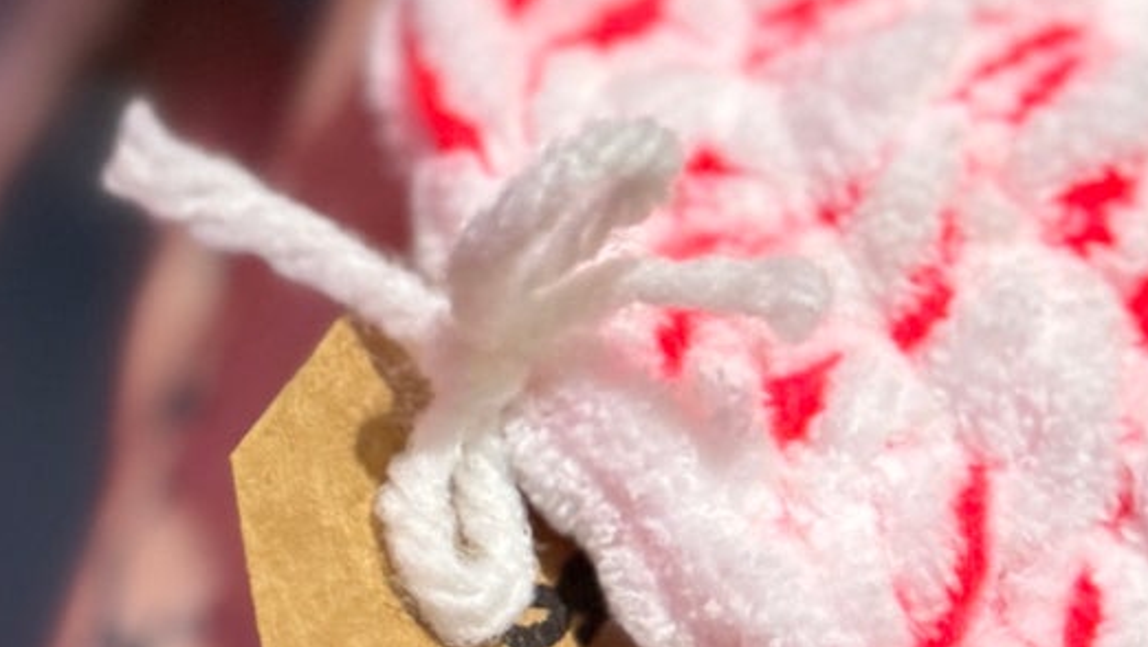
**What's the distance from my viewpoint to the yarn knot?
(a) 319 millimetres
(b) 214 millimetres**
(a) 319 millimetres

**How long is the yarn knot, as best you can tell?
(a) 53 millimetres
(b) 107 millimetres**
(a) 53 millimetres

